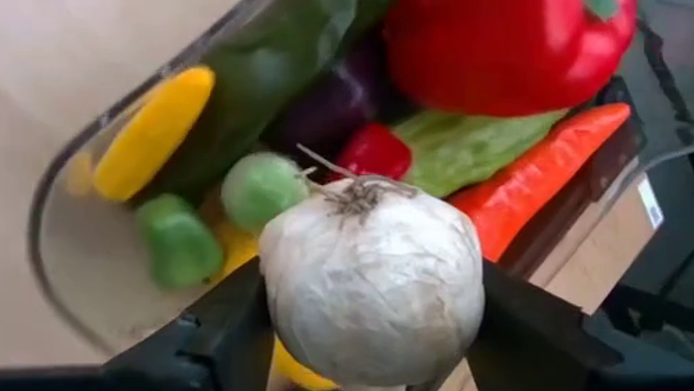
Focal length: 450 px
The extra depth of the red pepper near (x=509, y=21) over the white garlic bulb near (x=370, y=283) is 0.050 m.
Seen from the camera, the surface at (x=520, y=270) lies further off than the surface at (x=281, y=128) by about 0.145 m.
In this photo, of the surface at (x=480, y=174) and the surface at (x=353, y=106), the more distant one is the surface at (x=480, y=174).
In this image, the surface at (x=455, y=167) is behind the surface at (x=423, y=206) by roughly 0.111 m.
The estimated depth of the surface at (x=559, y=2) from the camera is 0.125 m.
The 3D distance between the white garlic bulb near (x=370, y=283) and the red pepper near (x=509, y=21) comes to 0.090 m.
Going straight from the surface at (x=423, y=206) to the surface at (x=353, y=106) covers 0.091 m.
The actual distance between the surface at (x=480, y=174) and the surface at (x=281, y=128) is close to 0.093 m.
